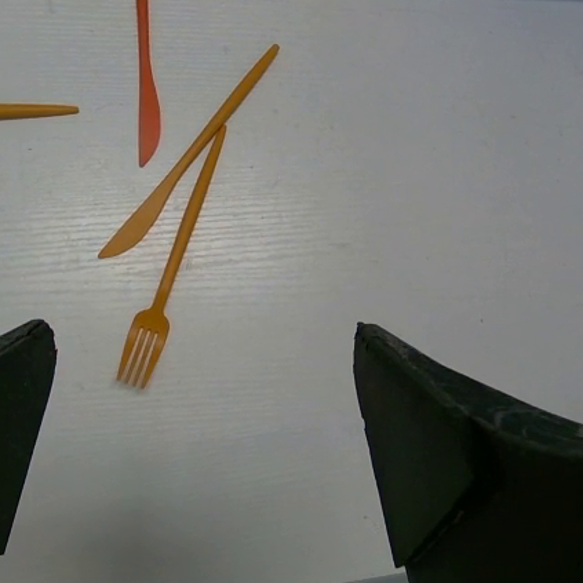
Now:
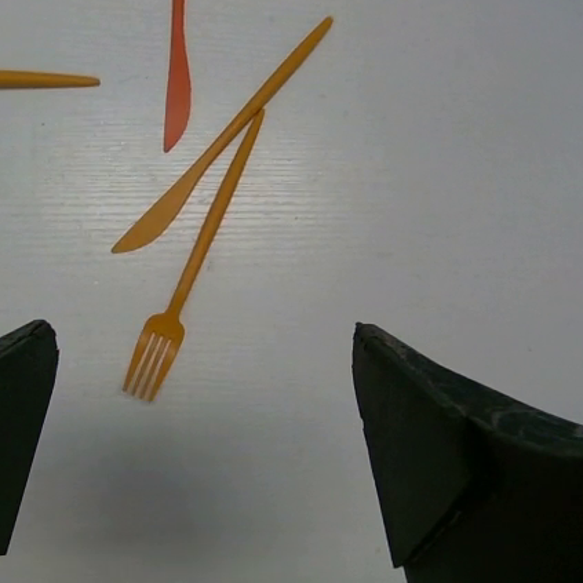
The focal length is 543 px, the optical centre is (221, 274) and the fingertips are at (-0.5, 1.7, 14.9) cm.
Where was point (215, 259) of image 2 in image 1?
[192, 259]
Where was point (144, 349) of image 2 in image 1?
[133, 343]
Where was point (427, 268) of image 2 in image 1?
[384, 254]
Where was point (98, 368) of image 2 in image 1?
[91, 365]
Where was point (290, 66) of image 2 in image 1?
[245, 88]
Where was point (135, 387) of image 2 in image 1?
[128, 377]
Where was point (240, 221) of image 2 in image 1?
[212, 223]
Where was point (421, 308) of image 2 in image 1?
[382, 290]
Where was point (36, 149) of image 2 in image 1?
[24, 171]
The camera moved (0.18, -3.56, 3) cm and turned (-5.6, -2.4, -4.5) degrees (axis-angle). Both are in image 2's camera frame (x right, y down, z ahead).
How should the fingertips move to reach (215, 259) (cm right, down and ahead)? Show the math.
Match in image 1: (192, 259)
Lens distortion: small
With the camera's turn undone = (192, 259) rotated by (5.6, 2.4, 4.5) degrees = (218, 204)
Shift in y = 204 - 259 = -55 px
Pixels from centre = 204 - 274 = -70 px
Depth = (focal length × move down - pixels from centre × move ahead) / shift = (543 × (-3.56) - (-70) × 3) / (-55) = (-1933.08 - (-210)) / (-55) = -1723.08 / (-55) = 31.3 cm
Right of the camera = (x - centre x) × depth / focal length = (215 - 221) × 31.3 / 543 = -0.3 cm
Down from the camera = (y - centre y) × depth / focal length = (259 - 274) × 31.3 / 543 = -0.9 cm
From the fingertips = (right, down, depth) - fingertips = (-0.3, -0.9, 31.3) - (-0.5, 1.7, 14.9) = (0.2, -2.6, 16.4) cm
Is that point where the fingertips would close? no
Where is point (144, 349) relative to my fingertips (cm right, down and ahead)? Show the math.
Match in image 1: (133, 343)
Lens distortion: small
With the camera's turn undone = (133, 343) rotated by (5.6, 2.4, 4.5) degrees = (154, 283)
Shift in y = 283 - 349 = -66 px
Pixels from centre = 283 - 274 = 9 px
Depth = (focal length × move down - pixels from centre × move ahead) / shift = (543 × (-3.56) - 9 × 3) / (-66) = (-1933.08 - 27) / (-66) = -1960.08 / (-66) = 29.7 cm
Right of the camera = (x - centre x) × depth / focal length = (144 - 221) × 29.7 / 543 = -4.2 cm
Down from the camera = (y - centre y) × depth / focal length = (349 - 274) × 29.7 / 543 = 4.1 cm
From the fingertips = (right, down, depth) - fingertips = (-4.2, 4.1, 29.7) - (-0.5, 1.7, 14.9) = (-3.7, 2.4, 14.8) cm
Is that point where the fingertips would close? no
